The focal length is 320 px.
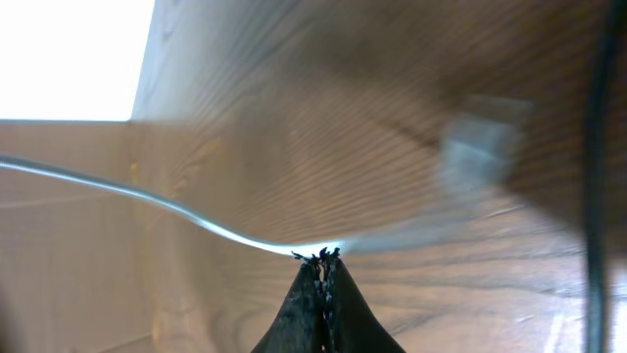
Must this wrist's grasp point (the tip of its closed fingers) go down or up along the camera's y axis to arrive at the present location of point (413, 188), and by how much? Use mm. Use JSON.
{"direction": "up", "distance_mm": 28}

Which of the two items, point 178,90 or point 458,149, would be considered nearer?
point 458,149

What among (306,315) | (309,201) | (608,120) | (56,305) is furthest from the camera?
(56,305)

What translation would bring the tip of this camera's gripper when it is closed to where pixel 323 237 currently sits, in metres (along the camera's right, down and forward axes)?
(0.009, 0.007, 0.116)

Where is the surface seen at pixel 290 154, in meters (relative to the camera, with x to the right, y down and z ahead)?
(-0.015, -0.015, 0.235)

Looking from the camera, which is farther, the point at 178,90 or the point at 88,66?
the point at 88,66

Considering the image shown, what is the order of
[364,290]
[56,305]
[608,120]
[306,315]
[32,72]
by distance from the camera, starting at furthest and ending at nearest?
[56,305] → [32,72] → [364,290] → [608,120] → [306,315]

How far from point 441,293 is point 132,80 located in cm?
82.7

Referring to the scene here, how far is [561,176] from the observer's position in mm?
103

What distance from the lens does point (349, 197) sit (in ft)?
0.616

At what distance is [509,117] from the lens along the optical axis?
0.376 ft

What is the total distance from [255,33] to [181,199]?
32.2 centimetres

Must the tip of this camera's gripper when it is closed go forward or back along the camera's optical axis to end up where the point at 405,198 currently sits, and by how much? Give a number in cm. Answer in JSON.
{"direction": "forward", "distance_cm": 6.0}

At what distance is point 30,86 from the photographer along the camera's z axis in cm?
69.3

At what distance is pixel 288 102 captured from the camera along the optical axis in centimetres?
23.2

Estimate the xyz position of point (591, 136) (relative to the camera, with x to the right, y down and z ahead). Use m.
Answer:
(0.086, -0.012, 0.097)

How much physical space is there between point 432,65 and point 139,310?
35.90 inches

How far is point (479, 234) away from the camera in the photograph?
12.7 cm

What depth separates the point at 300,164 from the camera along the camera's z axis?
22.6 cm

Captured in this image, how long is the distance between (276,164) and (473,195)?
156 millimetres

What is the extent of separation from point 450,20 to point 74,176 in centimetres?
95.1

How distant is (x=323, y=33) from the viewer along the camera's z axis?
194 mm

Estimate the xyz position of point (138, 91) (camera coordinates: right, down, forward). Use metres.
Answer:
(-0.405, -0.196, 0.744)

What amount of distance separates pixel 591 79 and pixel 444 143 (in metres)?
0.052

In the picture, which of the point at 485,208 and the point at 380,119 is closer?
the point at 485,208

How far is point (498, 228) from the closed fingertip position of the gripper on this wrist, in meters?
0.078

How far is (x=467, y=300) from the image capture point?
0.133 m
